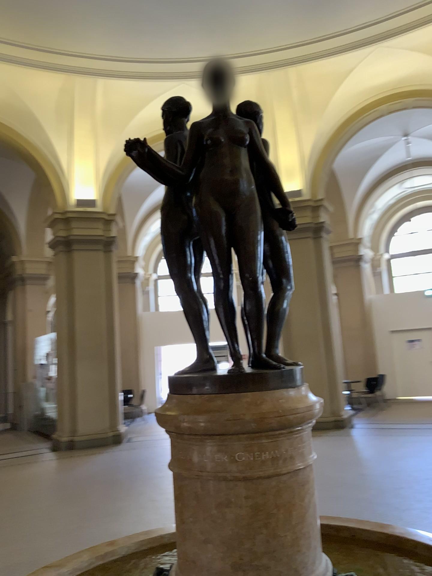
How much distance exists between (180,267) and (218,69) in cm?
63

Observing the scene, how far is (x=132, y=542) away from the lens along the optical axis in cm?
220

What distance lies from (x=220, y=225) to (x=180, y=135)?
404 millimetres

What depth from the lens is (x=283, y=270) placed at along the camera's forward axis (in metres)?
1.71

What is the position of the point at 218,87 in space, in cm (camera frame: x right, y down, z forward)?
(0, -61, 148)

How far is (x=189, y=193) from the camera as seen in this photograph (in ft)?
5.19

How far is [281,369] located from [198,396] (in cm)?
26

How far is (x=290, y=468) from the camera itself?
1.36 m

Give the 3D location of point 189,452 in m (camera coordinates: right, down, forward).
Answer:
(-0.08, 0.48, 1.39)

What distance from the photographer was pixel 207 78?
58.0 inches

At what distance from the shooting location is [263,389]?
1.37 metres

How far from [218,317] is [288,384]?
0.95ft

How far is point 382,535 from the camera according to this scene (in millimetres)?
2078

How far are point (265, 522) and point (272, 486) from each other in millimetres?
94

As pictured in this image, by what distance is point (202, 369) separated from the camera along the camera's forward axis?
1498mm

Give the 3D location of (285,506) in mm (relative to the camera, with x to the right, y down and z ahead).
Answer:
(191, 610, 1334)

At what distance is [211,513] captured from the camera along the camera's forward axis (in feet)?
4.37
